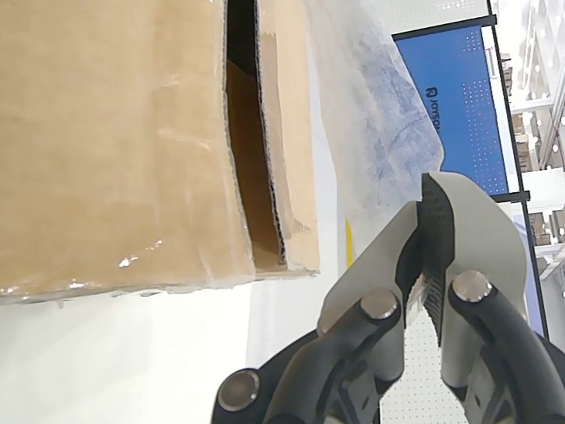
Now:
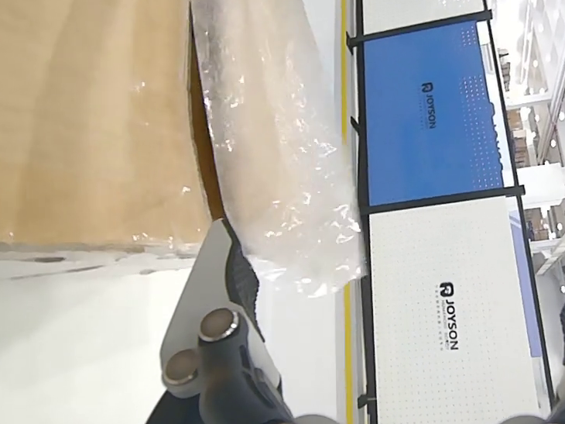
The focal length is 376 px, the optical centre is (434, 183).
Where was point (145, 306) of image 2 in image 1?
[150, 327]
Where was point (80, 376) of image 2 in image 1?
[80, 406]
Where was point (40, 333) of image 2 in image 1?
[37, 361]
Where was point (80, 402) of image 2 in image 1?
out of view
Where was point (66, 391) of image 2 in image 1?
out of view
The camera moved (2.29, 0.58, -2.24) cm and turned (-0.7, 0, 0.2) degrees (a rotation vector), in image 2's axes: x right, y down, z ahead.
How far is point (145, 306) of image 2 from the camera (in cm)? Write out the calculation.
In image 1: (150, 327)
Lens distortion: small
Corrected for the turn = (150, 327) rotated by (0.7, 0, -0.2) degrees = (152, 323)
Disparity in y = 323 − 306 = 17 px
Pixels from centre = 323 − 183 = 140 px
Depth = (focal length × move down − pixels from centre × move ahead) / disparity = (376 × 0.58 − 140 × (-2.24)) / 17 = (218.08 − (-313.6)) / 17 = 531.68 / 17 = 31.3 cm
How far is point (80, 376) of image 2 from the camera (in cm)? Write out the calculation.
In image 1: (80, 406)
Lens distortion: too large to triangulate
Depth ≈ 25.8 cm
